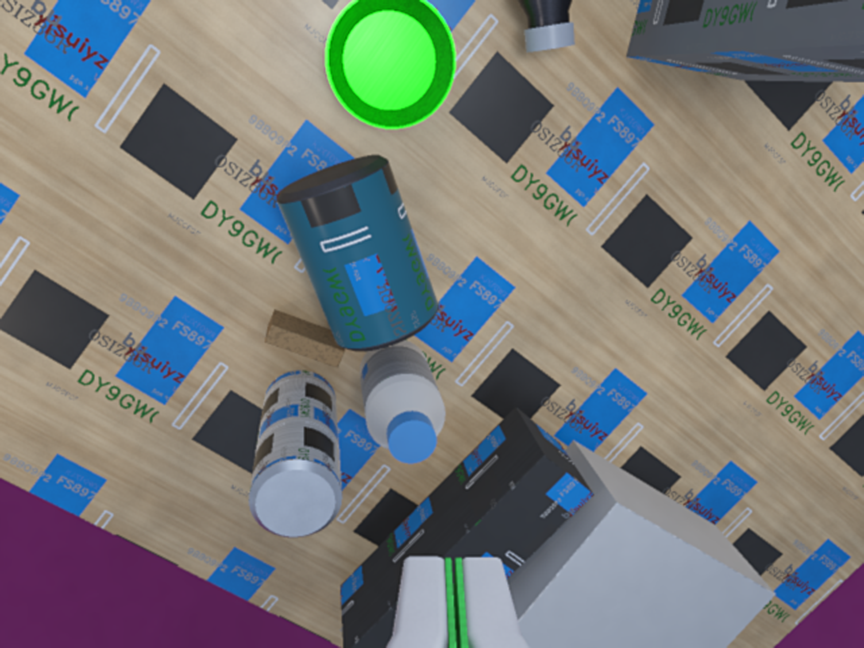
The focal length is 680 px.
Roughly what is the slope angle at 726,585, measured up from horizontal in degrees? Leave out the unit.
0
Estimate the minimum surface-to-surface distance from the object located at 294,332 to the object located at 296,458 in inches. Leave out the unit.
0.8
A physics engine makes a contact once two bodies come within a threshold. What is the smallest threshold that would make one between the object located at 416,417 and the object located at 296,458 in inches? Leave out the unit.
0.8
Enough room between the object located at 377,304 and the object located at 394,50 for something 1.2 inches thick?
no
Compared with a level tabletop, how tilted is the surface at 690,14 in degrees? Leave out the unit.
90
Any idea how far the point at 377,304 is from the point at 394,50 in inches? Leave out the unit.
6.5
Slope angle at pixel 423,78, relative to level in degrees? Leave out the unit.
1
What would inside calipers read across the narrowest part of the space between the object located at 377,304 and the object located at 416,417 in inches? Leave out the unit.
0.9
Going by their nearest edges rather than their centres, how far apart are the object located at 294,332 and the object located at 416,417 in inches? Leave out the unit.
0.8
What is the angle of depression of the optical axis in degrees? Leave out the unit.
68
